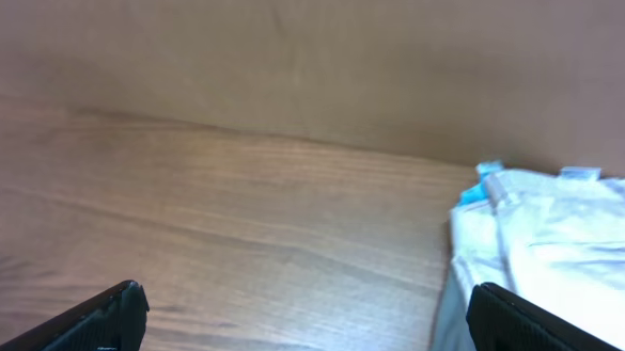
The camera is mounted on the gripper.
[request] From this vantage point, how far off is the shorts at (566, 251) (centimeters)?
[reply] About 31.3 cm from the camera.
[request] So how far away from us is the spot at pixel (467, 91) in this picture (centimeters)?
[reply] That's 33.8 cm.
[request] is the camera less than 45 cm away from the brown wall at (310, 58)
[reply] yes
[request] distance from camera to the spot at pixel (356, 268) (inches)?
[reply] The camera is 15.8 in from the spot at pixel (356, 268).
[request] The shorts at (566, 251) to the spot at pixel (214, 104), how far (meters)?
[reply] Estimated: 0.428 m.
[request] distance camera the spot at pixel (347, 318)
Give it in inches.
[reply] Somewhere near 14.8 in.
